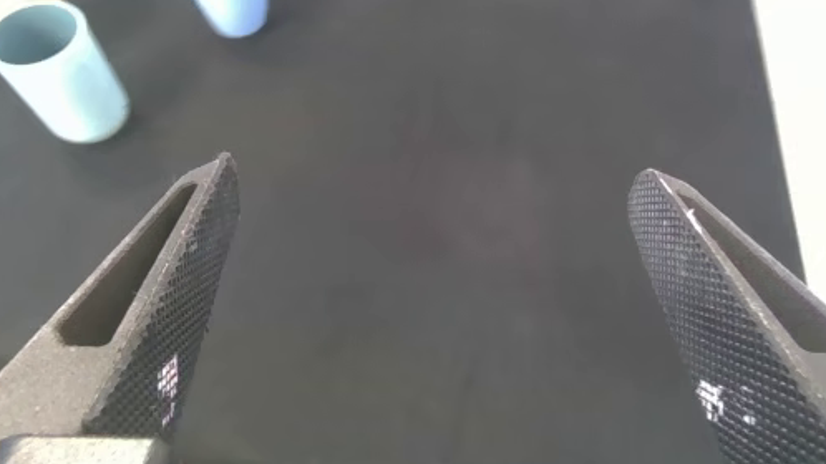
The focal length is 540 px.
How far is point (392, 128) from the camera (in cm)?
48.8
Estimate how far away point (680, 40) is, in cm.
55.6
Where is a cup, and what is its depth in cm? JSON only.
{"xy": [47, 24], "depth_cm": 42.2}
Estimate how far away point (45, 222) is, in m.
0.430
